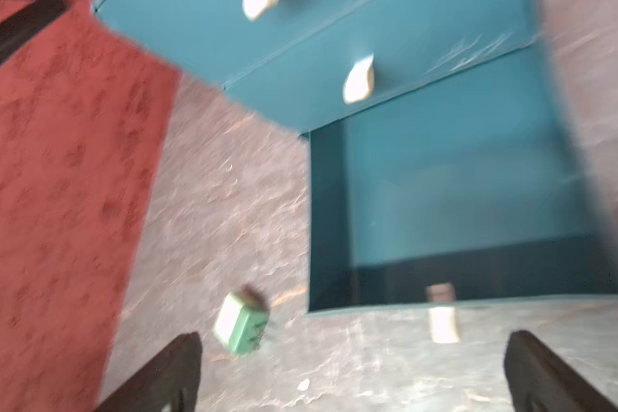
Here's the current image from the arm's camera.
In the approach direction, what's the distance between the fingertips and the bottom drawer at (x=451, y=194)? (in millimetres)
approx. 158 millimeters
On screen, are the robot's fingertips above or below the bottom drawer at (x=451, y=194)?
below
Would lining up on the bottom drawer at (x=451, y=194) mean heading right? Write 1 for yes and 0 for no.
1
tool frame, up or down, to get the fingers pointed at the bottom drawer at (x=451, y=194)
down
